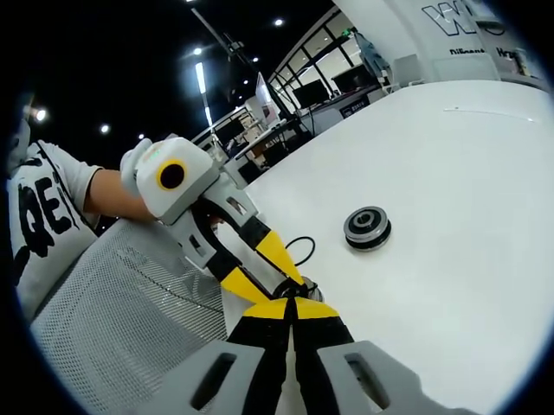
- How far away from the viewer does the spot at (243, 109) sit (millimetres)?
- Roughly 4136 millimetres
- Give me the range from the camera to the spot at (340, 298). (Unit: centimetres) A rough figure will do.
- Roughly 12 centimetres
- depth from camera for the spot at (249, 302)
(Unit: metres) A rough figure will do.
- Roughly 0.18 metres
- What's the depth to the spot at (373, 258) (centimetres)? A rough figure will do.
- Roughly 14 centimetres
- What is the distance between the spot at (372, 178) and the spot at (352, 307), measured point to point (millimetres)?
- Roughly 177 millimetres
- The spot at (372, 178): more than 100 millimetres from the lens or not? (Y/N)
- Y
